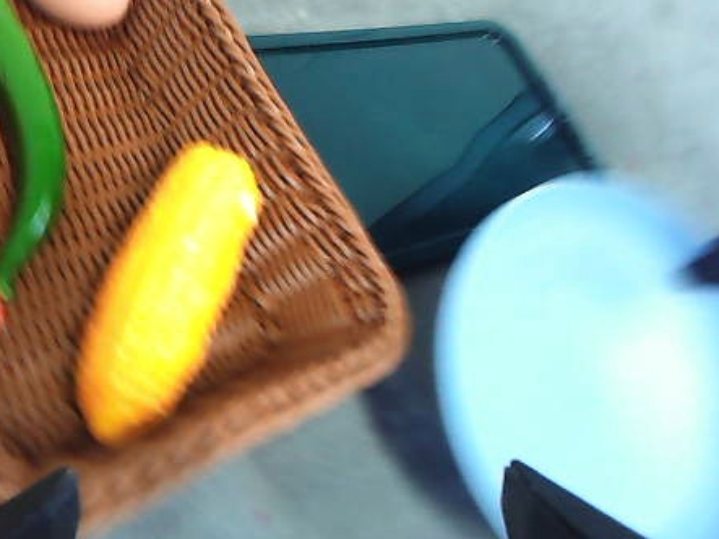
1. Where should a highlight box go to cover the yellow corn, right or left?
A: left
B: right
A
2. Gripper yanks the yellow corn sideways, camera view: which way does it go, right or left?
A: left
B: right
B
